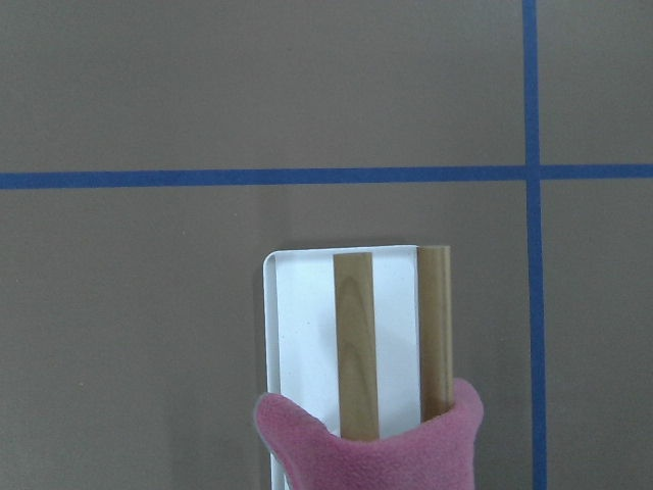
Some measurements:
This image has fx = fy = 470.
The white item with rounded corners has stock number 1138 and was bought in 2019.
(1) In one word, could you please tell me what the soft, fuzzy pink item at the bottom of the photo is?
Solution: Cloth
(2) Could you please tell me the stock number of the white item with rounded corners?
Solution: Stock number 1138
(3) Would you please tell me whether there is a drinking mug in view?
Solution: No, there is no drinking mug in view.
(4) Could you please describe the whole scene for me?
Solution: A grey-brown surface is crossed by two dark blue lines that meet near the upper right. A white tray with rounded corners lies on it, with two wooden gripper fingers above the tray. A fuzzy pink cloth is at the bottom of the view, around the ends of the fingers.
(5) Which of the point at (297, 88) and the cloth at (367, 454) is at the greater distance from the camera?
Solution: the point at (297, 88)
